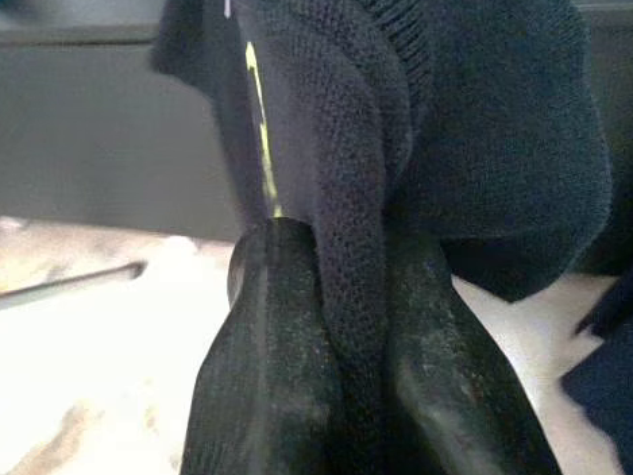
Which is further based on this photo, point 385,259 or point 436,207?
point 436,207

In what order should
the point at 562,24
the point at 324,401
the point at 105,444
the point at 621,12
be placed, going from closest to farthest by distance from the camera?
1. the point at 324,401
2. the point at 562,24
3. the point at 621,12
4. the point at 105,444

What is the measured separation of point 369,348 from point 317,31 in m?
0.038

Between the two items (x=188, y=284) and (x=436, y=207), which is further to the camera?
(x=188, y=284)

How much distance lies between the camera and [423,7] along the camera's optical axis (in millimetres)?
69

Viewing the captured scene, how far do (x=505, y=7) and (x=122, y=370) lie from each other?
3.061 ft

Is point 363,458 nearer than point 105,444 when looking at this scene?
Yes

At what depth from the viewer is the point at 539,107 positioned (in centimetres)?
10.0

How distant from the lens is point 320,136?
0.065 metres

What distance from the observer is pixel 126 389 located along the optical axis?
0.894 metres

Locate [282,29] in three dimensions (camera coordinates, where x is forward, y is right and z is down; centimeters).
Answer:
(6.7, -0.4, -2.6)

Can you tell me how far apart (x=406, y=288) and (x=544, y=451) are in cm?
2.2

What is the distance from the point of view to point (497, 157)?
101mm

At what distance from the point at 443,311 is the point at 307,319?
0.64 inches

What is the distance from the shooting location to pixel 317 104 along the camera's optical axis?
0.065 m

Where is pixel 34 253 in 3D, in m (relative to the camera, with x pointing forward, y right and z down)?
(1.072, -0.562, 0.031)

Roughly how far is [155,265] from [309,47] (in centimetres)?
98.2

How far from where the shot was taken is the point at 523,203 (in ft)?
0.351

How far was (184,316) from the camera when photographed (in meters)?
0.937

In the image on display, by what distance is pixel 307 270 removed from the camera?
0.221 feet

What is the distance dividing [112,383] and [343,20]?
0.941 metres

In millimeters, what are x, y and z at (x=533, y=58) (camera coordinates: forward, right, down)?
(96, 38, -31)

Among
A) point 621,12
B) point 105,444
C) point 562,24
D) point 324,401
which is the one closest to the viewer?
point 324,401
